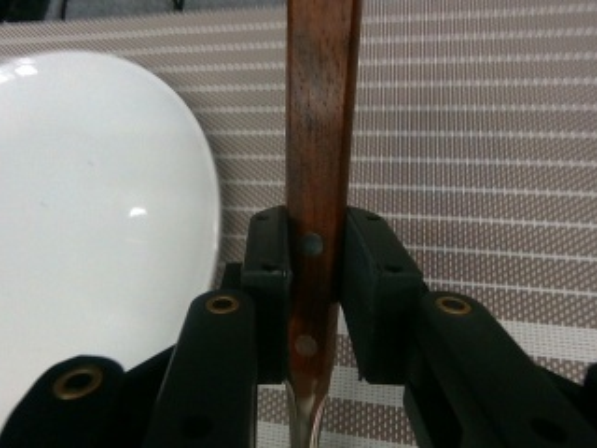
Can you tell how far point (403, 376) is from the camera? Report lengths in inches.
3.2 in
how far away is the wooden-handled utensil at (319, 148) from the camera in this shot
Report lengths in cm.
8.5 cm
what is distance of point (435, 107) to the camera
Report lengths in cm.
17.9 cm
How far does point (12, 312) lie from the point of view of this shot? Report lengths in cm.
17.1 cm
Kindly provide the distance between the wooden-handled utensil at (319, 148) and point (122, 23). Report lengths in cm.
20.2 cm
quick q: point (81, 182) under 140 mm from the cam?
no
